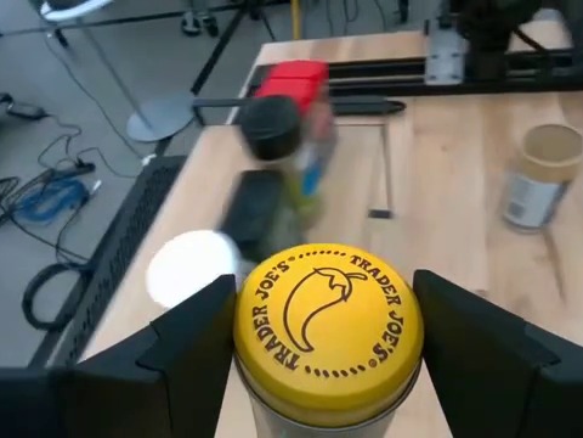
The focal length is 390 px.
depth offset the spot at (346,359) relative to the spot at (516,405) (inches) = 1.1
the spot at (497,108) depth from viewpoint (inches) = 22.5
depth at the spot at (20,150) (inches) = 90.1
greater camera distance (the spot at (180,342), the spot at (81,166)) = spot at (81,166)
the spot at (146,207) observed depth (inches) = 34.8
